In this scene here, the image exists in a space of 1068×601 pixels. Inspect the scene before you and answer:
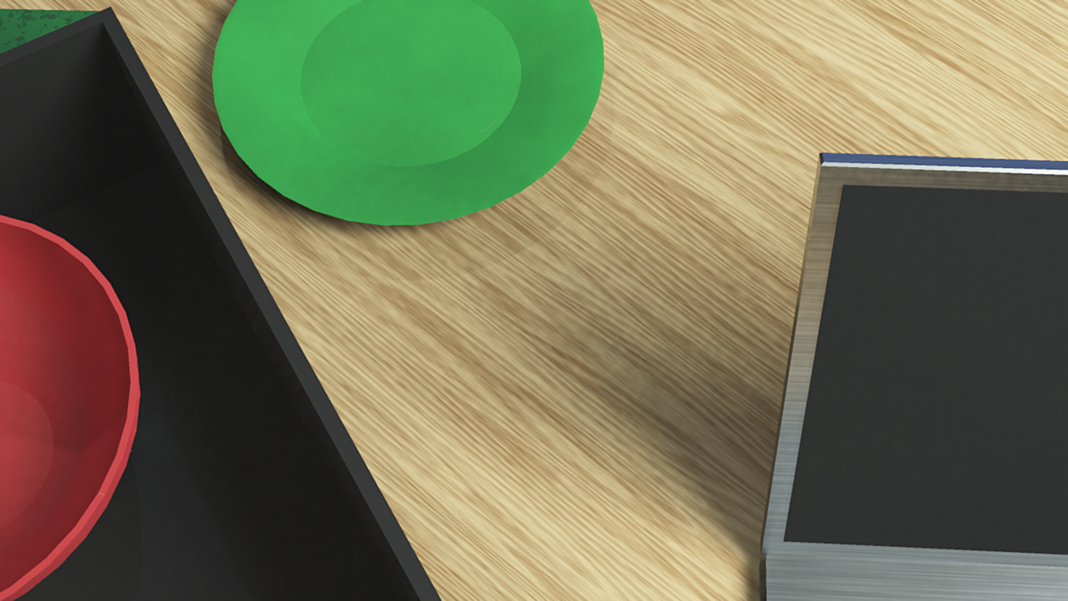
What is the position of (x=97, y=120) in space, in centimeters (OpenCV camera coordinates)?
(-22.1, -9.1, 75.2)

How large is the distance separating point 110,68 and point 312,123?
0.400 feet

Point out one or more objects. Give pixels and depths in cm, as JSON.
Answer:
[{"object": "plate", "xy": [406, 100], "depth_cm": 81.9}]

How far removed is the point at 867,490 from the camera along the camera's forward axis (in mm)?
648

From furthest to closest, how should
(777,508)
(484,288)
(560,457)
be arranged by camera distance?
(484,288), (560,457), (777,508)

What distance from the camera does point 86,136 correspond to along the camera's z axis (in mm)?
757

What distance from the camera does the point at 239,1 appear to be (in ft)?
2.746

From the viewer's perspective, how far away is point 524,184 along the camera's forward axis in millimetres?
773

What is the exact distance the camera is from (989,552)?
0.671 metres

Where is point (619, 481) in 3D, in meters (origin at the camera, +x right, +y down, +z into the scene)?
(0.041, 0.087, 0.712)

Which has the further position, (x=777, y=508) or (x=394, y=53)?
(x=394, y=53)

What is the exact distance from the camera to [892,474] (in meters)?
0.641

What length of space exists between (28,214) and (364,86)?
0.627 feet

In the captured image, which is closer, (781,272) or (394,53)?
(781,272)

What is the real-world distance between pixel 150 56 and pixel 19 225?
0.766ft

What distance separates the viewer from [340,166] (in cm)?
79.3

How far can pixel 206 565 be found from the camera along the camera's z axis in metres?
0.694

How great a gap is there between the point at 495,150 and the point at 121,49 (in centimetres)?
20.3
